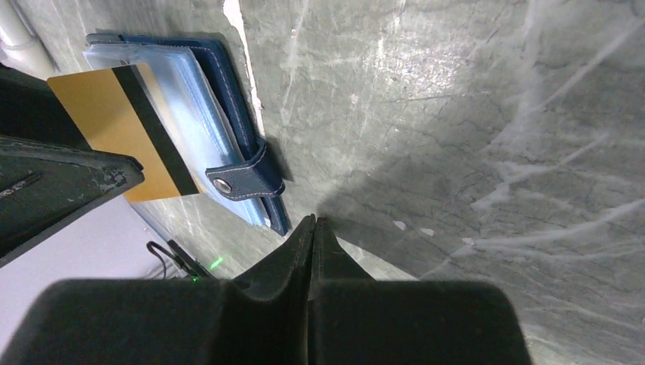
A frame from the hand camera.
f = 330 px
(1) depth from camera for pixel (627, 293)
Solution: Pixel (627, 293) sits about 2.9 inches away.
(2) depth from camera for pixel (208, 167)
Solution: Pixel (208, 167) sits about 6.8 inches away.
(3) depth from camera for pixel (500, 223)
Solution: Pixel (500, 223) sits about 3.3 inches away.
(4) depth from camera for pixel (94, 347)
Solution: Pixel (94, 347) sits about 1.2 inches away.
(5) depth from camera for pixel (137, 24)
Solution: Pixel (137, 24) sits about 6.5 inches away.
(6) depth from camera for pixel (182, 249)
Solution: Pixel (182, 249) sits about 21.7 inches away.
